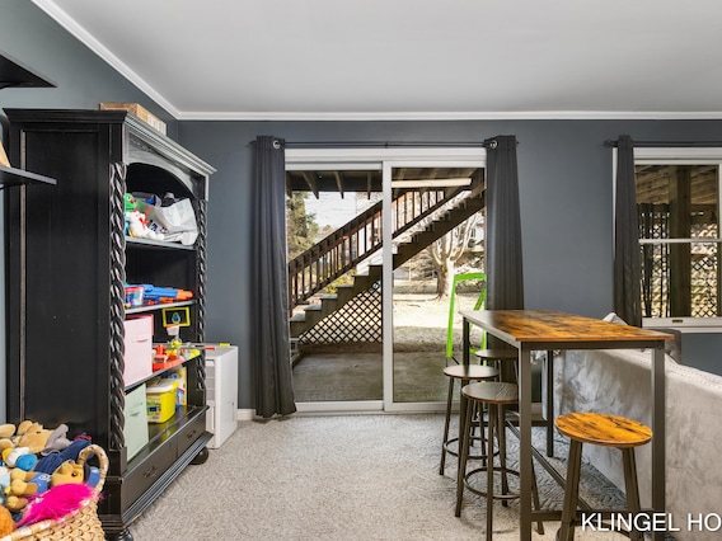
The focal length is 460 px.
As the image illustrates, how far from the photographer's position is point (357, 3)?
217 cm

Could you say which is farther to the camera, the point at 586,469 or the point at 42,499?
the point at 586,469

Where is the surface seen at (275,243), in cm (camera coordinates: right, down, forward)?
(-67, -22, 363)

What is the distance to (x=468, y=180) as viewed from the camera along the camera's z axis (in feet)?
16.8

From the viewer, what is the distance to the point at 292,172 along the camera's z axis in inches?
164

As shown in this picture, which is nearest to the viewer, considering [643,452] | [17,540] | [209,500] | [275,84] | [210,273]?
[17,540]

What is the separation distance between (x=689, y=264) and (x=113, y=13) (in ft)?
14.9

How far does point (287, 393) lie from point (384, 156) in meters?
2.06

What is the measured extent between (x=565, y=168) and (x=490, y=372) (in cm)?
212

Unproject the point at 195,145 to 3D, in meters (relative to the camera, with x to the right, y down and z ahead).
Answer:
(-1.35, -1.02, 3.78)

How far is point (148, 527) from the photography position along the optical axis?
2.17 meters

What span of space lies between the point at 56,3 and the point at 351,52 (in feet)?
4.79

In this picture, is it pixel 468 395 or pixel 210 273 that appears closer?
pixel 468 395

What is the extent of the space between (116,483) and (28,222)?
1167 mm

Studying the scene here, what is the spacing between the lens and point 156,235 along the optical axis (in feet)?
8.32

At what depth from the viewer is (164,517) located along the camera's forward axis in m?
2.25

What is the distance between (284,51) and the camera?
2.67 m

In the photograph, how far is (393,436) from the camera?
10.7 ft

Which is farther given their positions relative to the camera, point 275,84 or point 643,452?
point 275,84

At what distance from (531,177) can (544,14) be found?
168 cm

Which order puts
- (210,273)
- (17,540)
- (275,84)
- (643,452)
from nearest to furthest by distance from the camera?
(17,540)
(643,452)
(275,84)
(210,273)

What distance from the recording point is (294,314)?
5.53 metres

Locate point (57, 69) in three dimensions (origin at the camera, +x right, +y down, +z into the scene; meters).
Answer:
(-1.51, -1.01, 2.34)
